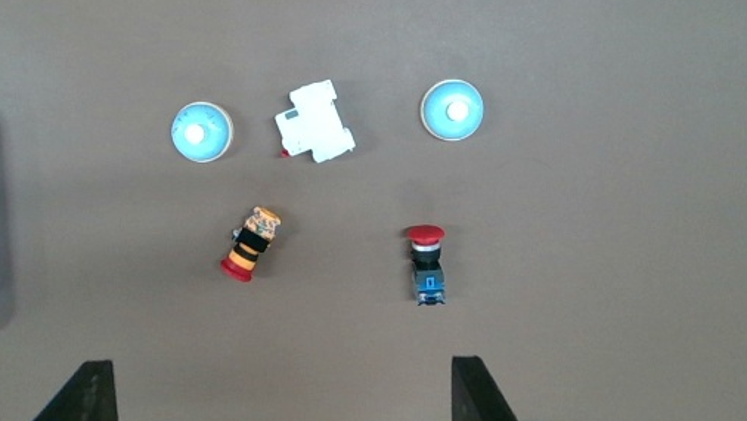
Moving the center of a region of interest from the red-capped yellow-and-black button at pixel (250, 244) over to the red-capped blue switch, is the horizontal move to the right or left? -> Right
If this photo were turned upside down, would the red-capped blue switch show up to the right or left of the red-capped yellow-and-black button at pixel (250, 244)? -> Left
